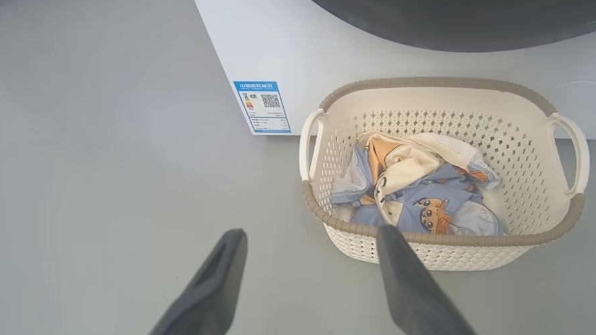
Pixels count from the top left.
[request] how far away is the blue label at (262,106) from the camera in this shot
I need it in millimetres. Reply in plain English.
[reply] In this image, the depth of the blue label at (262,106) is roughly 498 mm.
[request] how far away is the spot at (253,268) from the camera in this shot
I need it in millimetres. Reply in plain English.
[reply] In this image, the depth of the spot at (253,268) is roughly 440 mm.
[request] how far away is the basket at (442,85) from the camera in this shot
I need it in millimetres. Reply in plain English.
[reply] In this image, the depth of the basket at (442,85) is roughly 400 mm.
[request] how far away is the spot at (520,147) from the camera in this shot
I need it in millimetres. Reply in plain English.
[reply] In this image, the depth of the spot at (520,147) is roughly 385 mm.
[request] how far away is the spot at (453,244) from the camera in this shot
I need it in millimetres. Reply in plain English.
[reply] In this image, the depth of the spot at (453,244) is roughly 287 mm.
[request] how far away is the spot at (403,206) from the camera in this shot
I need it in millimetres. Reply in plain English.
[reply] In this image, the depth of the spot at (403,206) is roughly 392 mm.
